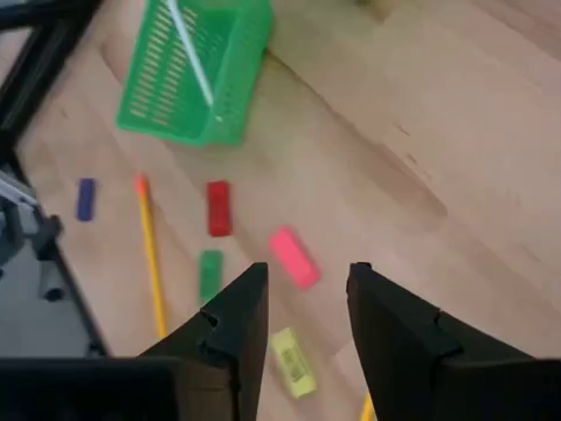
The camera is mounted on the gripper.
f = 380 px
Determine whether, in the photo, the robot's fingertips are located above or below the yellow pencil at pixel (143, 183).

below

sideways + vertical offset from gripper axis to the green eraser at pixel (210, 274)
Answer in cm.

6.9 centimetres left; 11.4 centimetres down

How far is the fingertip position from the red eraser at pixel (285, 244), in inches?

around 7.9 inches

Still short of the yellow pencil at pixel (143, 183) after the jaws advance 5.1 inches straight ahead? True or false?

true

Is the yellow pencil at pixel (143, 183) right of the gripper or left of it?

left

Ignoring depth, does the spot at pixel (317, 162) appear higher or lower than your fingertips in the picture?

higher

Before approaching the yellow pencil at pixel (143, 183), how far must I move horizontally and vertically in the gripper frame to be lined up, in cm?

15.0 centimetres left; 5.3 centimetres down

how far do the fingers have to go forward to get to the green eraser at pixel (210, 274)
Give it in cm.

around 20.1 centimetres

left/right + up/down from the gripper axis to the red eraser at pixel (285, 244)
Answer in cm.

0.4 centimetres left; 7.7 centimetres down

